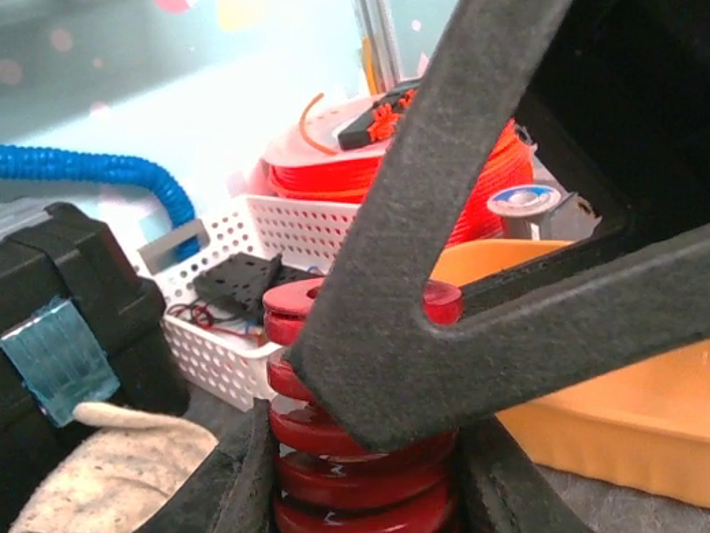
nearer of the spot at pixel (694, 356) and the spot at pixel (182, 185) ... the spot at pixel (694, 356)
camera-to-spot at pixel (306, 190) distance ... 56 cm
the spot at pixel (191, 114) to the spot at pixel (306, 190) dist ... 19 cm
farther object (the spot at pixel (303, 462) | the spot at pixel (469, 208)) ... the spot at pixel (469, 208)
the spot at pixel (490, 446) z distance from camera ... 8 cm
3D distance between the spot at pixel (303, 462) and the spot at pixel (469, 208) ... 48 cm
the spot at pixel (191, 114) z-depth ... 64 cm
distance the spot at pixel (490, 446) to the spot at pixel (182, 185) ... 62 cm
